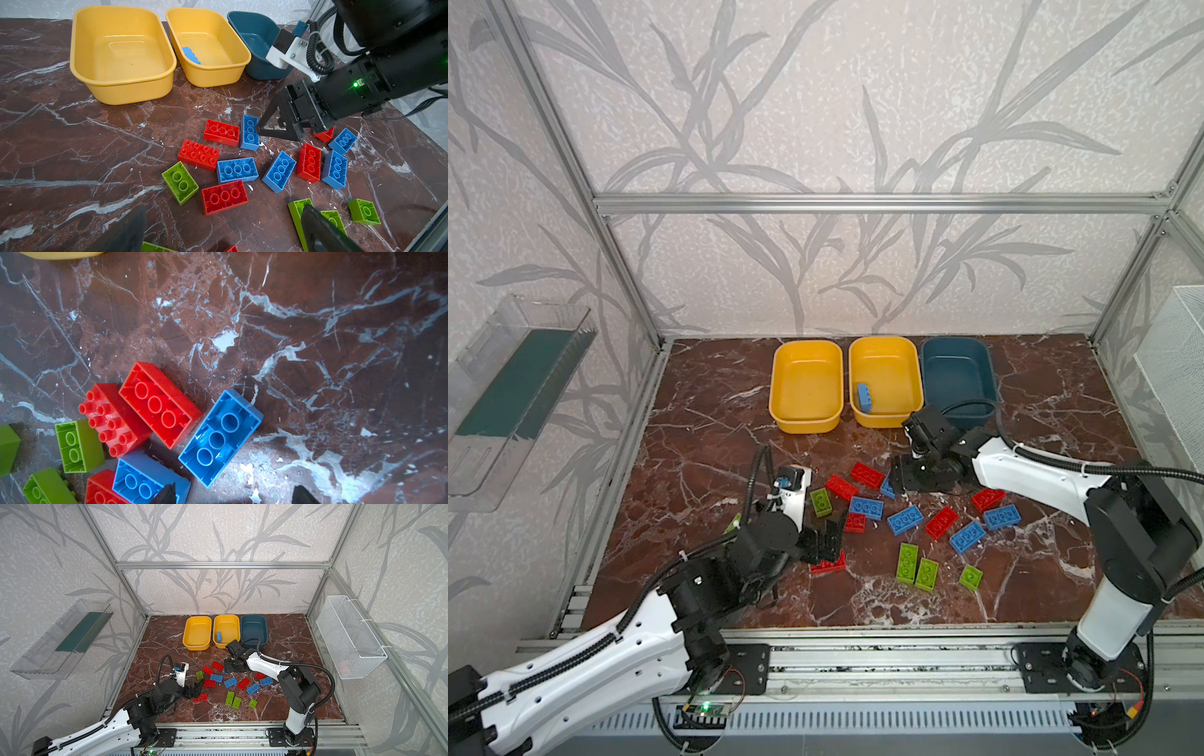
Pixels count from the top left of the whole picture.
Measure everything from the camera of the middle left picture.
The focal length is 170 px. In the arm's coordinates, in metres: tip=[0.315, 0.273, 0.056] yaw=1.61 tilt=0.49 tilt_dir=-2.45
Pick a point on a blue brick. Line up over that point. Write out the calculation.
Blue brick: at (220, 437)
Where the gripper would land: (247, 457)
Error right in the image: about -0.017 m
Error up in the image: about 0.019 m
Image right, in the arm's axes = (cos(yaw), sin(yaw)) = (cos(1.61), sin(1.61)) = (-0.039, 0.999)
Image up, in the arm's axes = (-sin(yaw), cos(yaw)) = (-0.999, -0.039)
Move = error right * image right + error up * image up = -0.017 * (-0.039, 0.999) + 0.019 * (-0.999, -0.039) = (-0.018, -0.018) m
New position = tip + move = (0.315, 0.273) + (-0.018, -0.018) = (0.297, 0.255) m
Length of the move = sqrt((-0.018)^2 + (-0.018)^2) = 0.025 m
Lined up before moving (within 0.02 m)? 0.025 >= 0.02, so no
